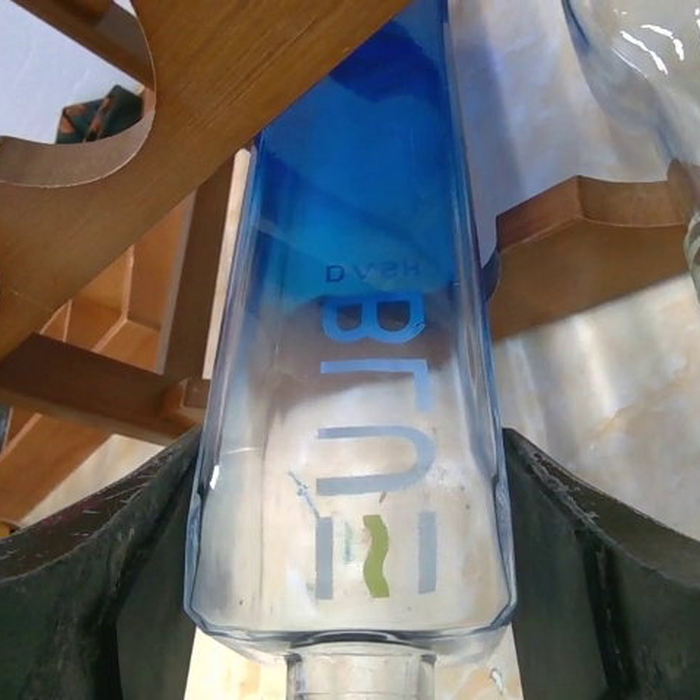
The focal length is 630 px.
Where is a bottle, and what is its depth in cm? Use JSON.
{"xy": [349, 579], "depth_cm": 9.6}
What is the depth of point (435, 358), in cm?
12.1
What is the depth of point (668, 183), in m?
0.157
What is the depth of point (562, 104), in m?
0.235
